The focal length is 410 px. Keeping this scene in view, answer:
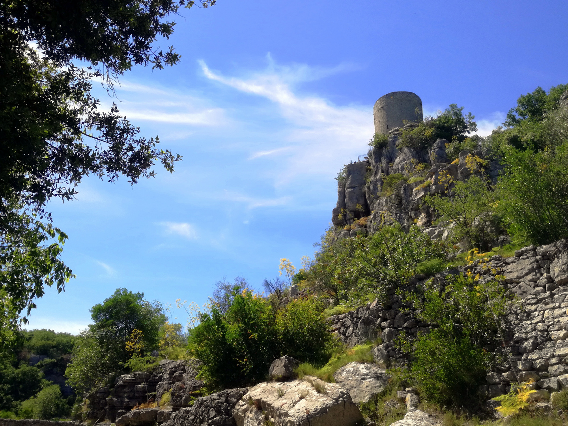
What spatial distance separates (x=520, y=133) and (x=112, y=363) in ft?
87.1

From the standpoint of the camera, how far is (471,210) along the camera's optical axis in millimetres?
15133

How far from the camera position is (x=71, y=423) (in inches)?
723

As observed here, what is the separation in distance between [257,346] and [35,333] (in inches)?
2325

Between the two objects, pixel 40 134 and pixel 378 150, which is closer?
pixel 40 134

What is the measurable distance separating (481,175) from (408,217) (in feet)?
16.4

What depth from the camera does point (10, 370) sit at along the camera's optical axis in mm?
41594

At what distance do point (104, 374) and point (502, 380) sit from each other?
21853 mm

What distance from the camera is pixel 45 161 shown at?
283 inches

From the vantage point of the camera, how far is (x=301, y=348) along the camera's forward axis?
41.6 feet

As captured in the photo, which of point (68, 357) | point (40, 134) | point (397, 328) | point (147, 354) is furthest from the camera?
point (68, 357)

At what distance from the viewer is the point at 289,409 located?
9289mm

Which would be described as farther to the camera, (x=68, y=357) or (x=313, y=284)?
(x=68, y=357)

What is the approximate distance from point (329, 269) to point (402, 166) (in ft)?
45.7

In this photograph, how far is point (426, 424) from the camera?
784 centimetres

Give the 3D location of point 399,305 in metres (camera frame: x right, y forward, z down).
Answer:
(3.23, 11.32, 2.57)

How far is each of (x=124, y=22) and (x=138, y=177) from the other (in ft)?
10.1

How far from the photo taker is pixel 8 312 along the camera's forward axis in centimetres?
859

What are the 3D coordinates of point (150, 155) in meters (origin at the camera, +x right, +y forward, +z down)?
(-2.83, 8.59, -1.22)

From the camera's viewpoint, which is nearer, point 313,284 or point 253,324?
point 253,324

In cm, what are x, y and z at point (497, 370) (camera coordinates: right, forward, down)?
(435, 827, 322)

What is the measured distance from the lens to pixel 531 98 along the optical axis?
3134 cm

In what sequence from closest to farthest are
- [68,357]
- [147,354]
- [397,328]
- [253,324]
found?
[397,328]
[253,324]
[147,354]
[68,357]
